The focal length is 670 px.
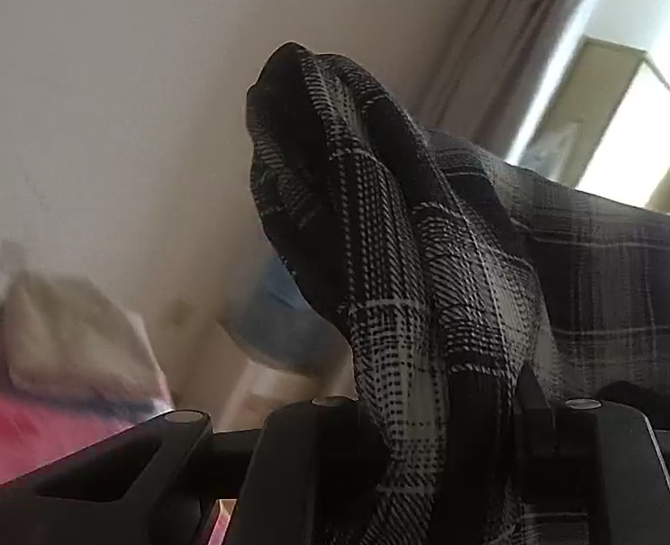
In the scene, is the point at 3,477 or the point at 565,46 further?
the point at 565,46

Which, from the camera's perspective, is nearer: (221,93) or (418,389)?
(418,389)

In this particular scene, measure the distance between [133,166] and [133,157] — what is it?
1.01 inches

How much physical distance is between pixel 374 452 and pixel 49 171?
1778mm

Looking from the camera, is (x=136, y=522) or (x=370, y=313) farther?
(x=370, y=313)

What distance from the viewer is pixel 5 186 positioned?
1.63m

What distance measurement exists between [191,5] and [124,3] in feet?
0.61

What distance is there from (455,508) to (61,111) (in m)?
1.75

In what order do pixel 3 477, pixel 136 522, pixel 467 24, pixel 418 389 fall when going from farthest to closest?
pixel 467 24 → pixel 3 477 → pixel 418 389 → pixel 136 522

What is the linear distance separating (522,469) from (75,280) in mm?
1035

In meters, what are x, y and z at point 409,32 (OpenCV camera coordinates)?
(0.219, -0.747, 2.012)

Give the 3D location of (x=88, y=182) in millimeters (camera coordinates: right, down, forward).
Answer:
(-678, -229, 1747)

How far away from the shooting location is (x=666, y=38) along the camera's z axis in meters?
2.55

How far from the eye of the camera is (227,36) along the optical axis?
1.76 m

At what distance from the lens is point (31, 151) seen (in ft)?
5.36

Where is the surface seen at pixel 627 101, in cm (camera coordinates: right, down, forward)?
(92.8, -54.6, 197.0)

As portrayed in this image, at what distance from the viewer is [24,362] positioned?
82.8 cm

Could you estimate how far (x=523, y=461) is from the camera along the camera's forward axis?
0.343ft

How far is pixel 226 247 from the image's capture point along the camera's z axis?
2.04 metres

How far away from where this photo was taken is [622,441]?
0.291ft

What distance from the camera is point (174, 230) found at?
6.342 ft

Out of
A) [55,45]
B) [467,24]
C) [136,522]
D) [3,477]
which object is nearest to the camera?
[136,522]

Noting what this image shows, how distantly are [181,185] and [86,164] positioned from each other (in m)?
0.29
